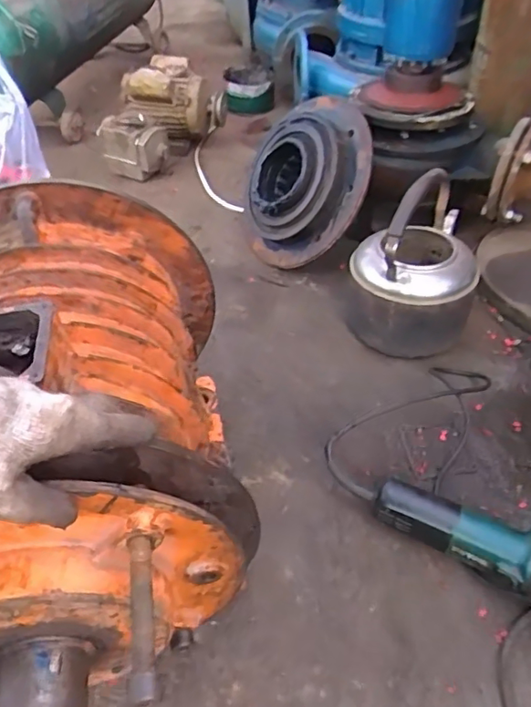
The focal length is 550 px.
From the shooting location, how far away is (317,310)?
1.029 meters

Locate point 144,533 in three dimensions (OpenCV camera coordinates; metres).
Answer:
(-0.091, 0.136, 0.414)

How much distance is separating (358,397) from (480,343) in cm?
25.4

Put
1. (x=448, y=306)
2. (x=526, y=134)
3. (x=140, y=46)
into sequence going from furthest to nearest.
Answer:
(x=140, y=46) > (x=526, y=134) > (x=448, y=306)

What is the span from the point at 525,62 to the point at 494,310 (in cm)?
48.9

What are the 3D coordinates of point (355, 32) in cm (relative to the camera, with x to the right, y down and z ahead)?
(20.7, -74.0, 126.2)

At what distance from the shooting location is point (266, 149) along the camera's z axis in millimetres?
1101

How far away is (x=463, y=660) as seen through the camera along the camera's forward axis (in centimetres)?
61.6

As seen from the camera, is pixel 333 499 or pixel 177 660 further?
pixel 333 499

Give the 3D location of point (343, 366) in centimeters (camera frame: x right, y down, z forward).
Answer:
(13.1, 2.2, 92.4)

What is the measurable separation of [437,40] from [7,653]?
1158 mm

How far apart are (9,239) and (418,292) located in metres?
0.579

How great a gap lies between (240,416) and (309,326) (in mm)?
235

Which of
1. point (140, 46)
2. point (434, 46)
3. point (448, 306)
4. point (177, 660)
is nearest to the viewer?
point (177, 660)

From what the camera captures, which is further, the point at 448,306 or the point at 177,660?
the point at 448,306

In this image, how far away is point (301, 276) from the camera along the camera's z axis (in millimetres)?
1126

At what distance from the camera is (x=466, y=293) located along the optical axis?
85.8 centimetres

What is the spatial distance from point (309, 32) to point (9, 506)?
5.113ft

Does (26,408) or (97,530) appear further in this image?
(97,530)

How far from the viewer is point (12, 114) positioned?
1267 millimetres

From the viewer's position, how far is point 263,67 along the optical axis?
5.969ft

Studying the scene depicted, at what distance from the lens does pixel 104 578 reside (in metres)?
0.423

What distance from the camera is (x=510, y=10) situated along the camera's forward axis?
3.218ft
